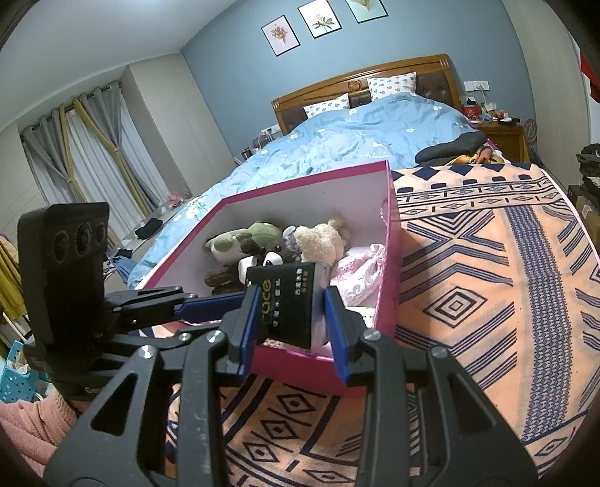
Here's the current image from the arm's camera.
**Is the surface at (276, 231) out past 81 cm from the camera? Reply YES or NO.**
NO.

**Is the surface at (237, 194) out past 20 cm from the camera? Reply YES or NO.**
YES.

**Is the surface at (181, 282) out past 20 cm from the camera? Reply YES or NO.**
YES.

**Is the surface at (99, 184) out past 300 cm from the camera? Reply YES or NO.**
NO.

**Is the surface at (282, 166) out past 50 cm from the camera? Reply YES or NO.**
YES.

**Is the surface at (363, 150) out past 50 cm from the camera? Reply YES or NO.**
YES.

